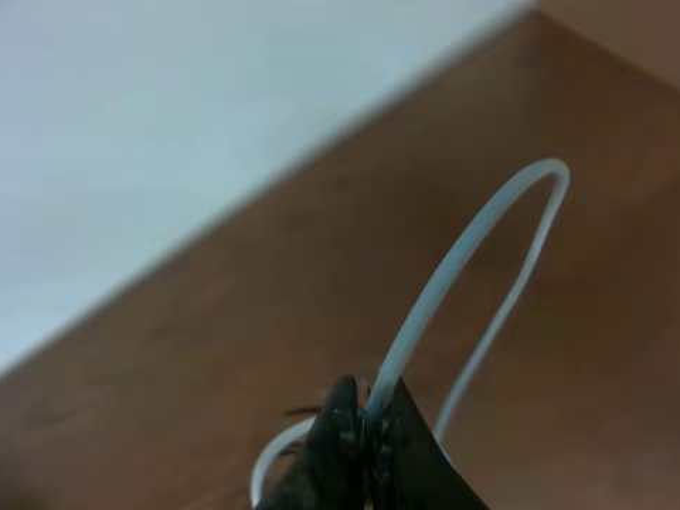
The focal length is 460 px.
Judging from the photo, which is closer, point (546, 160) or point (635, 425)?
point (635, 425)

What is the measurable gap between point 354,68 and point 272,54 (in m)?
0.115

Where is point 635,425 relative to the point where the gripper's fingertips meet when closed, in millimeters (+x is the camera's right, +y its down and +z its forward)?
(256, 115, 297)

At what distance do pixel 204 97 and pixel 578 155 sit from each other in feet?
1.450

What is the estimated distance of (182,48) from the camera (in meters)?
0.482

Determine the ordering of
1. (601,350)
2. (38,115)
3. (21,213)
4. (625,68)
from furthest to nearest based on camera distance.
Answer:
(625,68)
(21,213)
(38,115)
(601,350)

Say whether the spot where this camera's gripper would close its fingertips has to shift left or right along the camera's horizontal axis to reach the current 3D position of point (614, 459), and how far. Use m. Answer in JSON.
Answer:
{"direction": "right", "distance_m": 0.233}

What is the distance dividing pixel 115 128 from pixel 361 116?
316 mm

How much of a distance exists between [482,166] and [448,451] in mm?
337

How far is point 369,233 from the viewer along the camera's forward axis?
585mm

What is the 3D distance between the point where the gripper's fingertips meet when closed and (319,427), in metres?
0.020

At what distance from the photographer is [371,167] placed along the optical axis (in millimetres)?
634

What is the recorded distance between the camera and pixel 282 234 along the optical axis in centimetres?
63.3

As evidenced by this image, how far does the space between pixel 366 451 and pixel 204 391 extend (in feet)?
1.762

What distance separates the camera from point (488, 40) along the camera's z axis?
0.656m

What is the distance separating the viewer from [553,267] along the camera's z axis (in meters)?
0.483

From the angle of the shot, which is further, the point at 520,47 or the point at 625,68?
the point at 520,47

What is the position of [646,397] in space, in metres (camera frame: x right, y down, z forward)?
(0.274, 0.127, 0.398)

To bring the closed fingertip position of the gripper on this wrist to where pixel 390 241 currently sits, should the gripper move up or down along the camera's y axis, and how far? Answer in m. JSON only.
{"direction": "up", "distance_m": 0.051}

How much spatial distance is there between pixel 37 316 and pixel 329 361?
0.421 m

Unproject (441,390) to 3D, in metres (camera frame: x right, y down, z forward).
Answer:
(0.103, 0.138, 0.465)

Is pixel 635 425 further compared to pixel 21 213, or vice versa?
pixel 21 213

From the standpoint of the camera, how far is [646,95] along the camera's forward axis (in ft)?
1.764

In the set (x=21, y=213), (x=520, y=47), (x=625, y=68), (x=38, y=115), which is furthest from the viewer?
(x=520, y=47)

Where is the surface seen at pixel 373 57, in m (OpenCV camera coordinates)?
(0.043, -0.255, 0.590)

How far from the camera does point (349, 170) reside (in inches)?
25.40

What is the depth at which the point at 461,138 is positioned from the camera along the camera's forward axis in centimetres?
60.4
